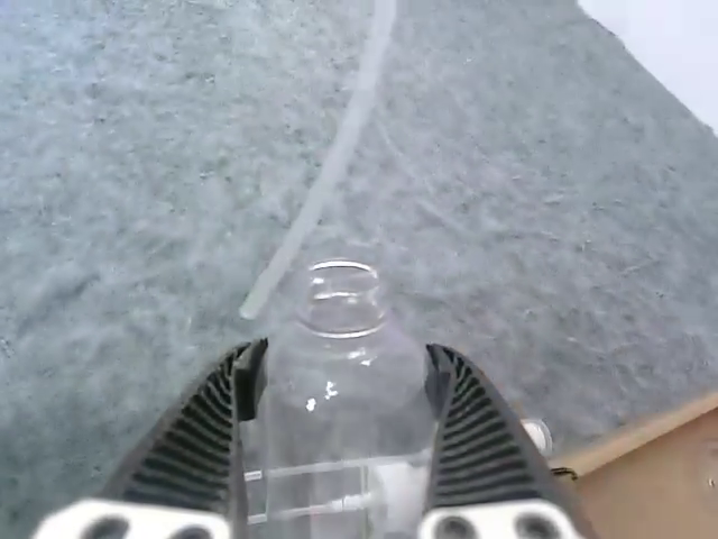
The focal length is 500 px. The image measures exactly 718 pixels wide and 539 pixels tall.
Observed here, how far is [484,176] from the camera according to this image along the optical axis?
31.7 cm

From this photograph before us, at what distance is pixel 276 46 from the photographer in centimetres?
33.4

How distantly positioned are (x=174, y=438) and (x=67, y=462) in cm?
13.5

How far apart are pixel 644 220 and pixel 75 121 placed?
0.344 meters

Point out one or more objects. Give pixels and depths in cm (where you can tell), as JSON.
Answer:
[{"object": "clear bottle", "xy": [339, 338]}, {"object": "box", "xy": [662, 450], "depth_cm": 24.7}]

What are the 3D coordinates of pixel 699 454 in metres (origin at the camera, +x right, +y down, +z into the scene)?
(0.163, 0.091, 0.251)

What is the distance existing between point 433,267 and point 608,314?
10.4 centimetres

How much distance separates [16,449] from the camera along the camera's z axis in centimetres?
18.9

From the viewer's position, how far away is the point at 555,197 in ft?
1.060

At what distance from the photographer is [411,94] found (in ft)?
1.112

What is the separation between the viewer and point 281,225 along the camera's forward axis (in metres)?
0.261

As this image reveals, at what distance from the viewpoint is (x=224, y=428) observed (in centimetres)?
9.5

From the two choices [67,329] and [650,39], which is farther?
[650,39]

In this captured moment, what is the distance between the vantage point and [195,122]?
0.285 m

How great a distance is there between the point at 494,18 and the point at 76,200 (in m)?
0.340

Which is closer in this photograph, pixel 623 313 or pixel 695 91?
pixel 623 313

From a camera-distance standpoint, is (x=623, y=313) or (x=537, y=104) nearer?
(x=623, y=313)

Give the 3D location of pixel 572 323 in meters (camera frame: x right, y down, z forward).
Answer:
(0.110, 0.029, 0.275)
